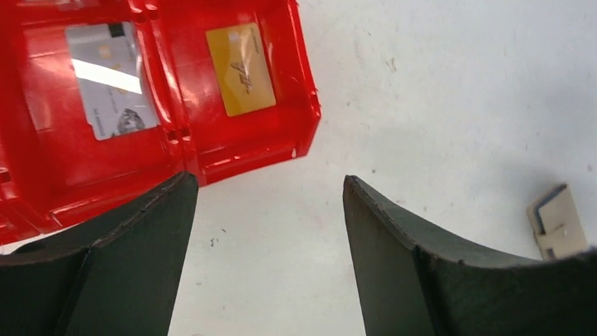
Q: Is the fingertip distance to the gold card at (234,41) shorter than 57 cm?
A: Yes
Q: remaining end effector advance to the red tray at (36,177)?
A: About 7.2 cm
Q: Should the TCP slide left or right to align with the red tray at (36,177)?
A: Left
